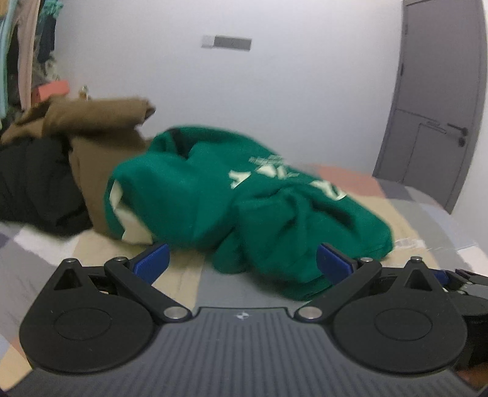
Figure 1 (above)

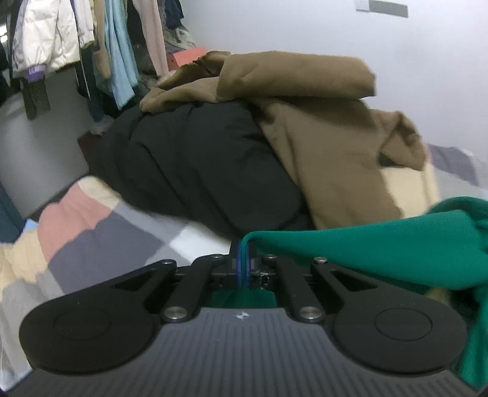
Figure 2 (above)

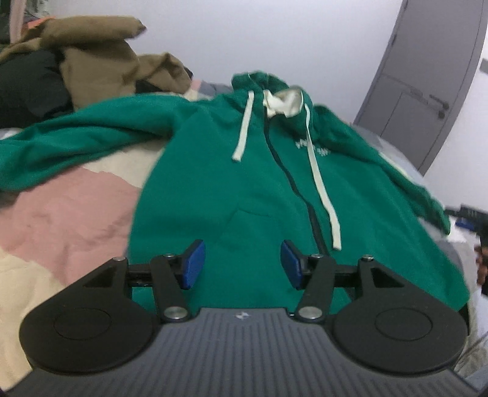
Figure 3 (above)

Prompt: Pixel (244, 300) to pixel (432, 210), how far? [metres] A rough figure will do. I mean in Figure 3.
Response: Approx. 0.6 metres.

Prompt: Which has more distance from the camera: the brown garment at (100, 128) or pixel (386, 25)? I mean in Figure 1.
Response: Pixel (386, 25).

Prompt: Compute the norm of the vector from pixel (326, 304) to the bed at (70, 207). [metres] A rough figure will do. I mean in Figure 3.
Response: Approx. 0.3 metres.

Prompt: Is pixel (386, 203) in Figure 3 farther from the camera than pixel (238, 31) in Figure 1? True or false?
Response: False.

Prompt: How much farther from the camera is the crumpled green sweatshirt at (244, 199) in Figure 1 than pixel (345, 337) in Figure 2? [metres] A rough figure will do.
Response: 0.3 metres.

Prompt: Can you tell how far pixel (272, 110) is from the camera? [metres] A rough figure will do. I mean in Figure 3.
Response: Approx. 0.5 metres.

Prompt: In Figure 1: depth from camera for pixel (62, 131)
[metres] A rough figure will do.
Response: Approx. 0.4 metres.

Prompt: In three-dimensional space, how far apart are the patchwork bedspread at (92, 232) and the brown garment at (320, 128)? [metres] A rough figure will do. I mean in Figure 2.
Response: Approx. 0.4 metres.

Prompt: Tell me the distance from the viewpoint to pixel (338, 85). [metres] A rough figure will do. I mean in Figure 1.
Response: Approx. 1.5 metres.

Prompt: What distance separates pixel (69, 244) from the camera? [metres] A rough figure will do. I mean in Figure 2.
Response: Approx. 0.3 metres.

